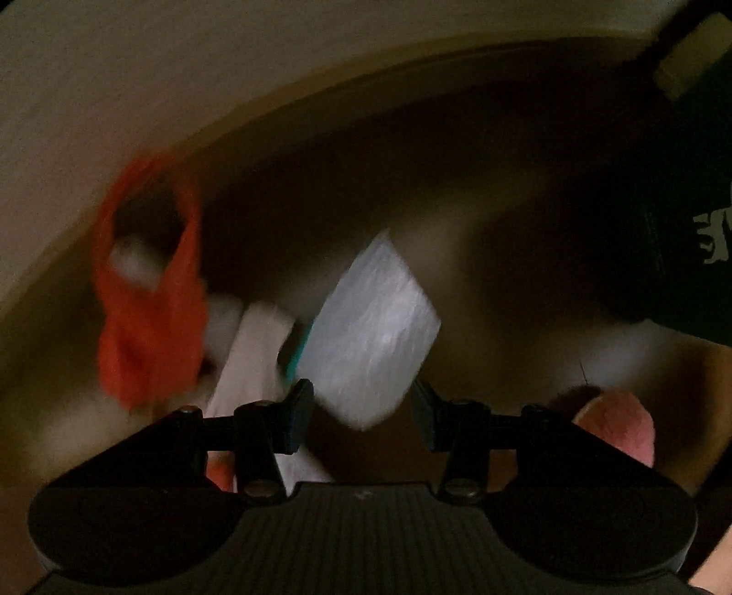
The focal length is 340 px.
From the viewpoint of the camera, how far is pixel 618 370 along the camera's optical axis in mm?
220

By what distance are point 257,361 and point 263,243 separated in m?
0.07

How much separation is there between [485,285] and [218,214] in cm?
17.8

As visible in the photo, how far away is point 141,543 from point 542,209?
0.885 feet

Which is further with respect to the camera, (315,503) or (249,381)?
(249,381)

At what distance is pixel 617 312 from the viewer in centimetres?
22.4

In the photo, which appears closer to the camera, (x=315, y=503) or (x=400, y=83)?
(x=315, y=503)

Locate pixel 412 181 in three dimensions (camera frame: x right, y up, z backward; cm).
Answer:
(2.9, 7.9, -21.2)

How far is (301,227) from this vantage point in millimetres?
203

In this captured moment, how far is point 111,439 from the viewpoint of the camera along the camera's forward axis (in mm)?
159

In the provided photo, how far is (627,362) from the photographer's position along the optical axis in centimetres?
22.1

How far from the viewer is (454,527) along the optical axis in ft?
0.16

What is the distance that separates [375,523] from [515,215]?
220mm

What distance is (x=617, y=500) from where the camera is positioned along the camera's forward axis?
4.5 cm

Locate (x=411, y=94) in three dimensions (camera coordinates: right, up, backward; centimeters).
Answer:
(3.1, 15.1, -21.4)

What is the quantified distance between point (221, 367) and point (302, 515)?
14.9 centimetres

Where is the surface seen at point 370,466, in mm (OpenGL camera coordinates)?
(2, -103, -202)

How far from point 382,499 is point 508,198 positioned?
215mm

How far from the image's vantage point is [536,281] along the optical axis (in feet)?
0.72

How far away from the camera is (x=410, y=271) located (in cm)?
20.7

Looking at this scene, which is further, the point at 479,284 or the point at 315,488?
the point at 479,284
